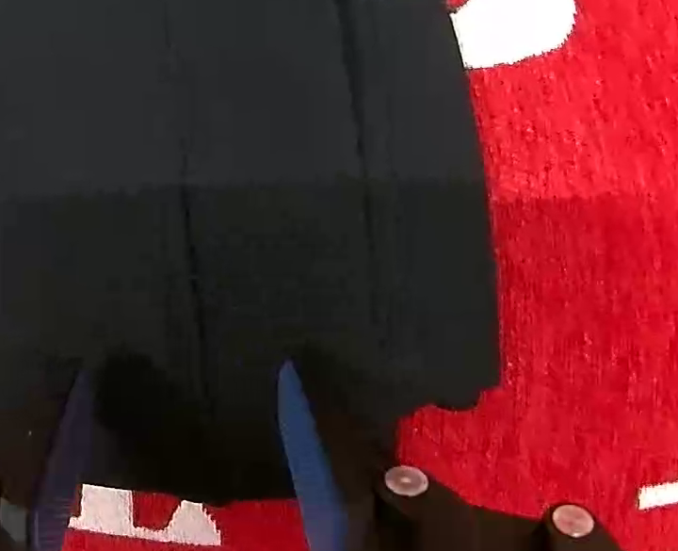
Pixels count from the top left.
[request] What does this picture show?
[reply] A gripper with blue fingertips is over a dark piece of fabric that lies on a red and white textile.
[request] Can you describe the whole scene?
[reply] A large, dark, creased piece of fabric covers much of the left side of the view, lying on a bright red textile with white shapes on it. At the bottom, two pointed blue gripper fingers reach in, with dark gripper parts and two round metallic fasteners beside them. The lower part of the scene is in shadow, while the upper part is lighter.
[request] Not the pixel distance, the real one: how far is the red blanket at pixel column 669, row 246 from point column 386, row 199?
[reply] They're about 109 millimetres apart.
